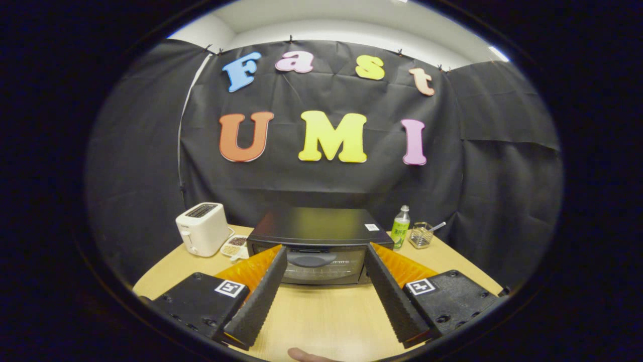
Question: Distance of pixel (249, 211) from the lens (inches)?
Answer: 30.2

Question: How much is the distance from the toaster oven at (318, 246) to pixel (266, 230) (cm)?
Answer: 12.8

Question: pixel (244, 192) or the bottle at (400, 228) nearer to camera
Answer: bottle at (400, 228)

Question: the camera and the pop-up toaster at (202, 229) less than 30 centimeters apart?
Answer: Nope

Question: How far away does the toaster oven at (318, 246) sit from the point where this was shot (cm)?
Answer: 30.3

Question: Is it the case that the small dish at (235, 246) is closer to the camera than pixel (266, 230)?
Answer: Nope

